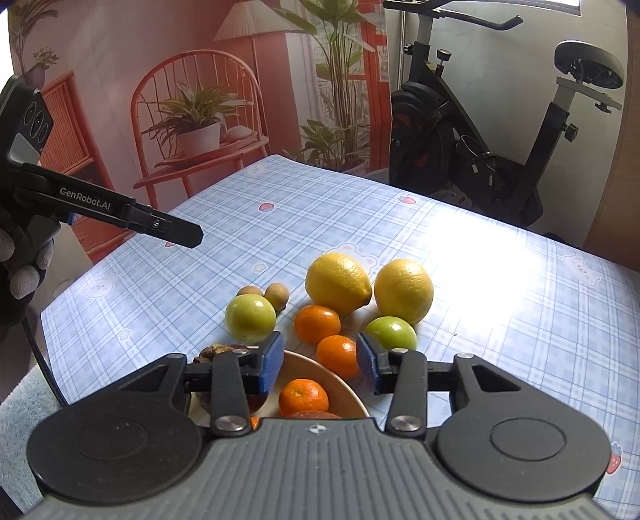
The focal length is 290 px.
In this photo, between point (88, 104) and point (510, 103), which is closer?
point (88, 104)

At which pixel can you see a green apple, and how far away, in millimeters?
[250, 318], 249 millimeters

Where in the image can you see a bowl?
[352, 394]

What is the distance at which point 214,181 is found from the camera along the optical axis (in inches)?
35.39

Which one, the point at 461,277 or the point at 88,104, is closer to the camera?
the point at 461,277

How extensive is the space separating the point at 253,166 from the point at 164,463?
2.033 feet

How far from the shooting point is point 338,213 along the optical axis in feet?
1.39

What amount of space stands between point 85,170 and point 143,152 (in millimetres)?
196

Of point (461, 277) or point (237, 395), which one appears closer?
point (237, 395)

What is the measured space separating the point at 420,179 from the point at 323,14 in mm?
734

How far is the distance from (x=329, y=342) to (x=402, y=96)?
1.11 metres

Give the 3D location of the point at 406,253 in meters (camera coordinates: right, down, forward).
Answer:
(0.105, -0.011, 0.343)

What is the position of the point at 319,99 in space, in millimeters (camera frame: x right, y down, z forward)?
(4, -546, 892)

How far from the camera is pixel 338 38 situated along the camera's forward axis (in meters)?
0.78

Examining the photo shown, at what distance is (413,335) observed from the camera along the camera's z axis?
207 millimetres

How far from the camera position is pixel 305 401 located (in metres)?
0.18

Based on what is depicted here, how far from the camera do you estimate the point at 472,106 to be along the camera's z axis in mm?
1027

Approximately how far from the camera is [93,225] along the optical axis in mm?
755

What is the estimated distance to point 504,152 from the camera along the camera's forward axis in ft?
3.33
